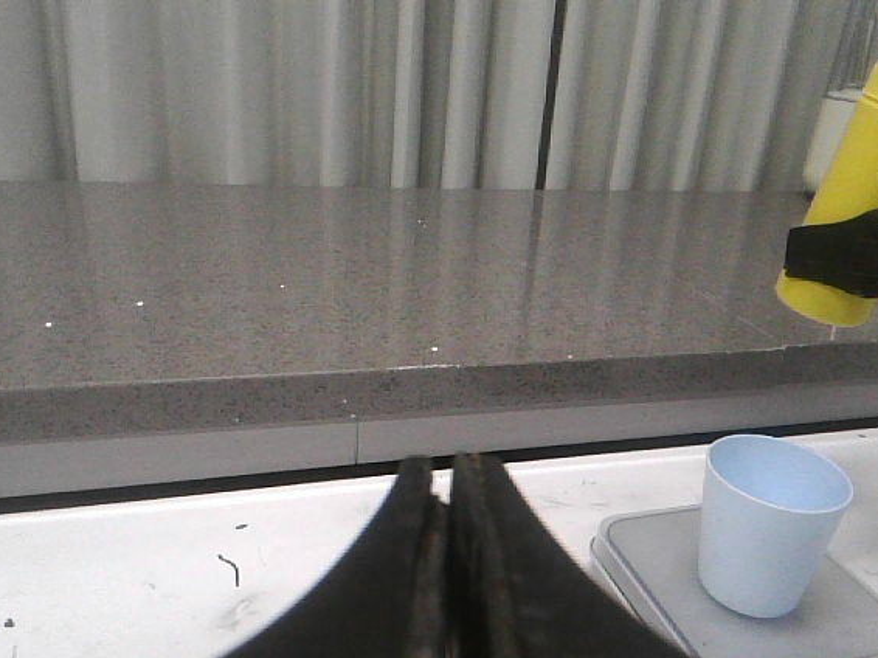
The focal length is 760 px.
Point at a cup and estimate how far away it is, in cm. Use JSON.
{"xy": [756, 520], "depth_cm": 40.0}
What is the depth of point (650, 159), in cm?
129.7
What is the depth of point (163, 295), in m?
0.676
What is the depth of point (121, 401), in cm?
52.7
